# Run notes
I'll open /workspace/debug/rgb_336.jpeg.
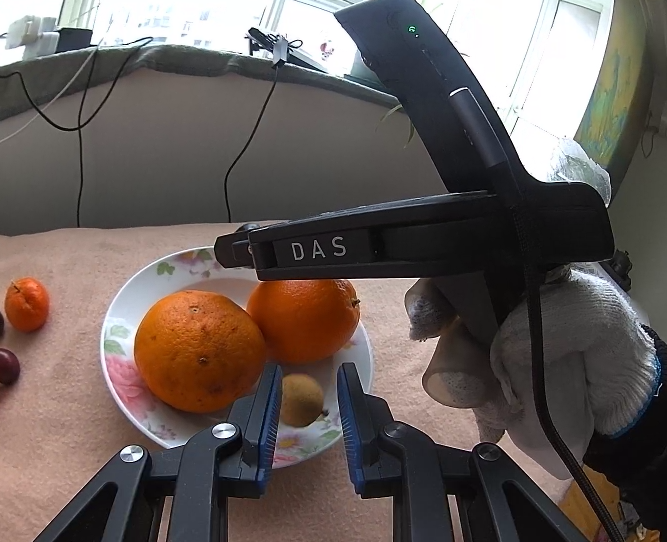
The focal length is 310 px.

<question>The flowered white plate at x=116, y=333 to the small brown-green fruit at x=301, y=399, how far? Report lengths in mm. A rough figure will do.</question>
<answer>My estimate is 120 mm.</answer>
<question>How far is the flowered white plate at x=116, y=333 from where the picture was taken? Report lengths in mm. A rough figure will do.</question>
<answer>Maybe 151 mm.</answer>
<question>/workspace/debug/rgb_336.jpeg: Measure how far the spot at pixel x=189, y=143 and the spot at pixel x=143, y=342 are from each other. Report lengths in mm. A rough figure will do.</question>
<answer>It comes to 335 mm.</answer>
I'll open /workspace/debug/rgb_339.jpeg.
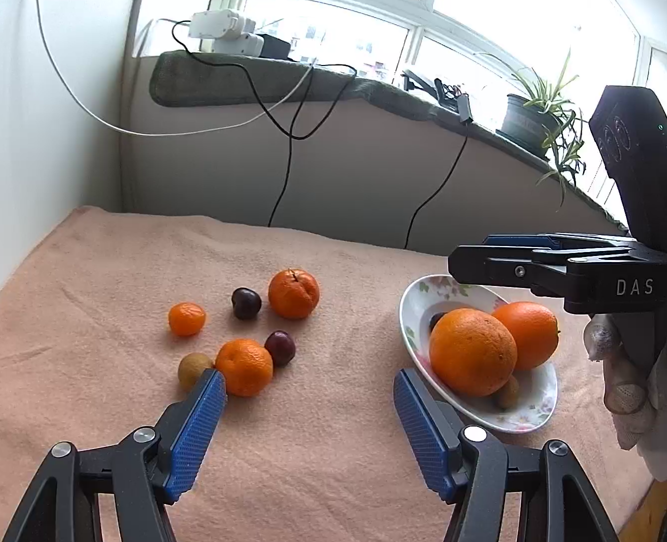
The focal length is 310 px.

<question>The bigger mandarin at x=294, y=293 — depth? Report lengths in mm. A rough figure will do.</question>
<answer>Roughly 234 mm from the viewpoint.</answer>
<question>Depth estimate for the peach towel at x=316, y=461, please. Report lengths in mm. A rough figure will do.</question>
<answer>Close to 156 mm.</answer>
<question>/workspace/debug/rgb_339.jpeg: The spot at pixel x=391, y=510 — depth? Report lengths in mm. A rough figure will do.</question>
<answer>Close to 138 mm.</answer>
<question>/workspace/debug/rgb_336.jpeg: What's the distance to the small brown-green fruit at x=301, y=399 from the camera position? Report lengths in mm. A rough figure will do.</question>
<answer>Roughly 141 mm from the viewpoint.</answer>
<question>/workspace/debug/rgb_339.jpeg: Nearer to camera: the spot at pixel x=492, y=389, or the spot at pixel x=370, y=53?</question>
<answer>The nearer one is the spot at pixel x=492, y=389.</answer>
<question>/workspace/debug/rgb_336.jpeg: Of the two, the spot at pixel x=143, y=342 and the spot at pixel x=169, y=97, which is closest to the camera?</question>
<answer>That's the spot at pixel x=143, y=342.</answer>
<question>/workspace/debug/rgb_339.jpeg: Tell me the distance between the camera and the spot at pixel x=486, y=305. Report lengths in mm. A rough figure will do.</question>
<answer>Close to 304 mm.</answer>
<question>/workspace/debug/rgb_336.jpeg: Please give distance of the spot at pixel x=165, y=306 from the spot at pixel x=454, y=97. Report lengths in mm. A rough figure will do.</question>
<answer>My estimate is 156 mm.</answer>
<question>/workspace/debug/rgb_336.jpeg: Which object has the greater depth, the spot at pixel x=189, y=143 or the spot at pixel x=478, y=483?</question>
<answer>The spot at pixel x=189, y=143 is deeper.</answer>
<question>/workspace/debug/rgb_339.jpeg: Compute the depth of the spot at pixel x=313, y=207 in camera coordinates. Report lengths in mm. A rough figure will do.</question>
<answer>Somewhere near 482 mm.</answer>
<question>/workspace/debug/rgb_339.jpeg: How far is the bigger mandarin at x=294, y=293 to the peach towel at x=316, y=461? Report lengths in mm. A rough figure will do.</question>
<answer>Estimated: 124 mm.</answer>
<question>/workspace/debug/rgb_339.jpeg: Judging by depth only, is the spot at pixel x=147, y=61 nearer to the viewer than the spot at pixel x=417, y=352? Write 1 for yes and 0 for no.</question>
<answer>0</answer>
